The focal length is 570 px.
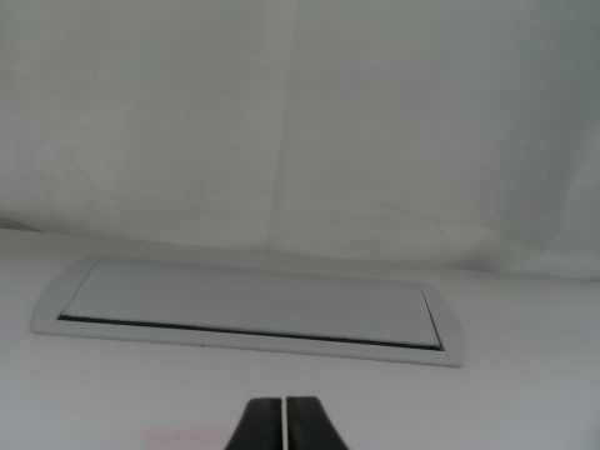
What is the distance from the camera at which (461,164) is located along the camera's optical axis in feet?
1.735

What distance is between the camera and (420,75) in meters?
0.487

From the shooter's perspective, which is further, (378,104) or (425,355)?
(378,104)

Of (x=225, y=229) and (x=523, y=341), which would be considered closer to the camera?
(x=523, y=341)

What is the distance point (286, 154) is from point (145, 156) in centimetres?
13.3

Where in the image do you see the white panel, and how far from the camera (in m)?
(250, 310), 0.477 m

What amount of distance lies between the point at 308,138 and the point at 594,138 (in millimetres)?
255

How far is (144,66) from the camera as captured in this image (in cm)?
48.8

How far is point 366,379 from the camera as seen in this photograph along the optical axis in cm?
41.2

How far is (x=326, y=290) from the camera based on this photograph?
0.516 metres

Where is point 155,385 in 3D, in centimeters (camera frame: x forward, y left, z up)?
(38.6, 9.8, -10.9)

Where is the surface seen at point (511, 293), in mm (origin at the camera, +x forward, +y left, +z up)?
(548, -204, -66)

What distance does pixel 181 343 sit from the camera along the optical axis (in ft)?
1.400

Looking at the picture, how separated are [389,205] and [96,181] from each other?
284 millimetres

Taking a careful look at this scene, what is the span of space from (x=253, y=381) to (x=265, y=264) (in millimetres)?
172

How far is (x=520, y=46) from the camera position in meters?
0.476

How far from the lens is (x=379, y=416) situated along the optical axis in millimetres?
380
